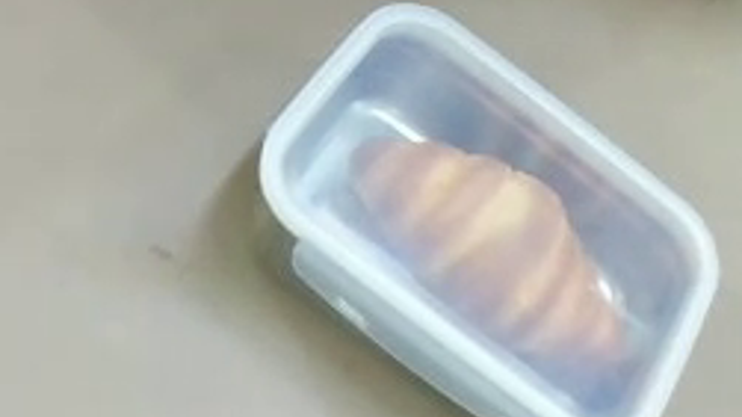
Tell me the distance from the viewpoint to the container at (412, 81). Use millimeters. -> 457
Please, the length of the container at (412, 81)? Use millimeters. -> 191
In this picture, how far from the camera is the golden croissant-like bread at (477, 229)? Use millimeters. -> 439
